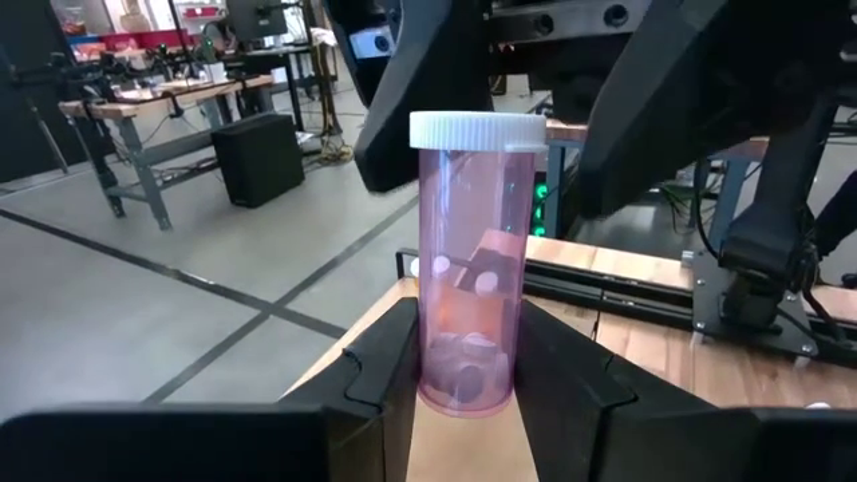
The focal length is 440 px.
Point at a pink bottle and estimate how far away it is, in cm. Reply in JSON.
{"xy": [469, 255], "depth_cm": 8.7}
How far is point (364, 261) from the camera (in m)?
2.399
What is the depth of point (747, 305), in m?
0.524
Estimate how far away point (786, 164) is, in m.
0.465
